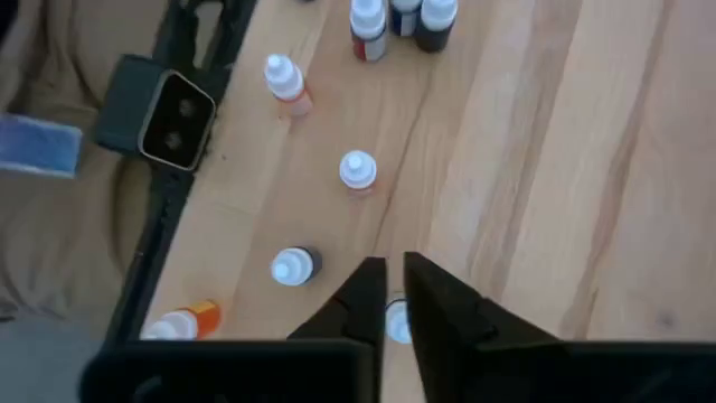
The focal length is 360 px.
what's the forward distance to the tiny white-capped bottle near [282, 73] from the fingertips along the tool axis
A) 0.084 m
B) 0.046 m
A
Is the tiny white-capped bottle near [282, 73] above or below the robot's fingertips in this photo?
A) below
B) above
B
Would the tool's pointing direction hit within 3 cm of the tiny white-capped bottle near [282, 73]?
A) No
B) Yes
A
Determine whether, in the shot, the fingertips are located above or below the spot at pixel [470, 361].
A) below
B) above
B
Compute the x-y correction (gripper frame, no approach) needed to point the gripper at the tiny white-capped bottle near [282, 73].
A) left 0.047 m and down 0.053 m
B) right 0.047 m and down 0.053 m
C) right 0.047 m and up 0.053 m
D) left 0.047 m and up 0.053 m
D
